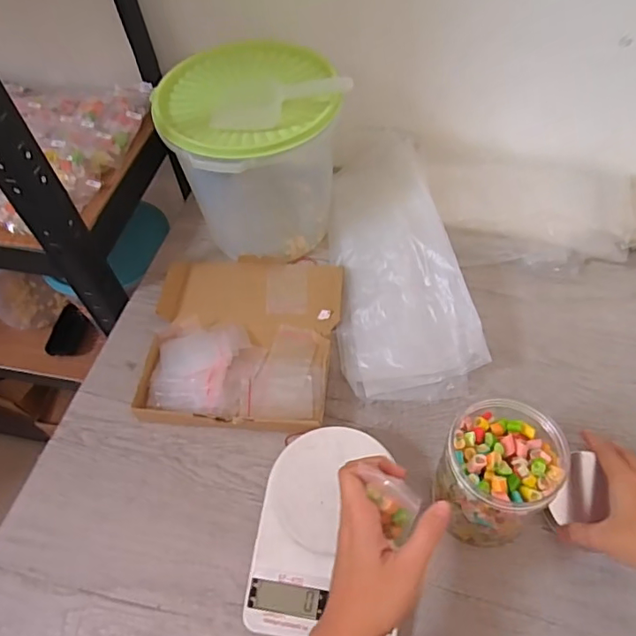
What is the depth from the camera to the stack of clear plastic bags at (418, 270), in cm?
64.0
